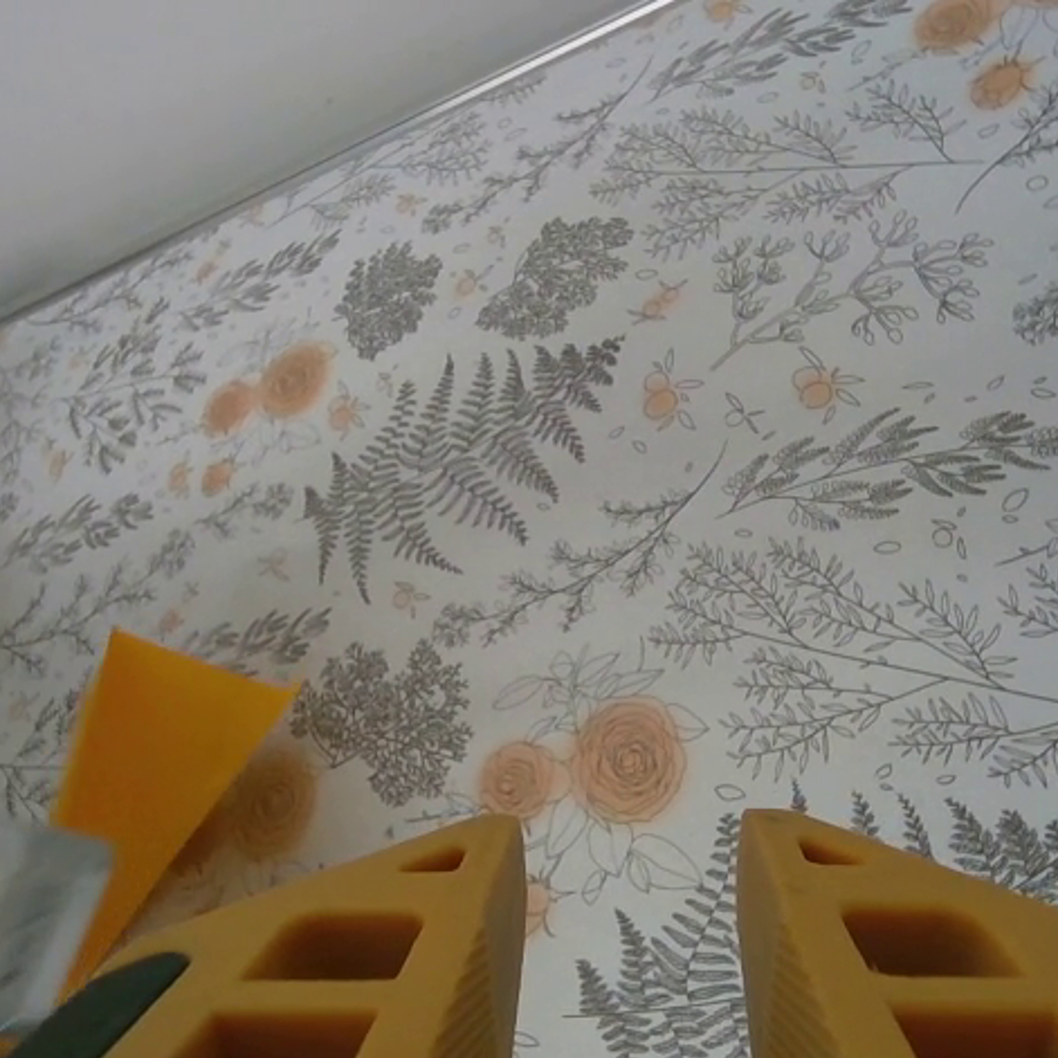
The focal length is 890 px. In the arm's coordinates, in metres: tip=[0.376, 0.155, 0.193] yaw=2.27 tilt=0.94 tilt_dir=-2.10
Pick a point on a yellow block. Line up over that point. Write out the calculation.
Yellow block: at (171, 724)
Going straight down, the gripper lands at: (904, 894)
Offset right in the picture ≈ -0.263 m
Offset up in the picture ≈ 0.065 m
Picture right, in the arm's axes = (cos(yaw), sin(yaw)) = (cos(2.27), sin(2.27)) = (-0.644, 0.765)
Picture up, in the arm's axes = (-sin(yaw), cos(yaw)) = (-0.765, -0.644)
Move = offset right × picture right + offset up × picture up = -0.263 × (-0.644, 0.765) + 0.065 × (-0.765, -0.644) = (0.120, -0.243) m
Goal = tip + move = (0.376, 0.155) + (0.120, -0.243) = (0.496, -0.088) m
Distance to move = √(0.120² + (-0.243)²) = 0.271 m
Already lined up (within 0.02 m)? 0.271 ≥ 0.02, so no
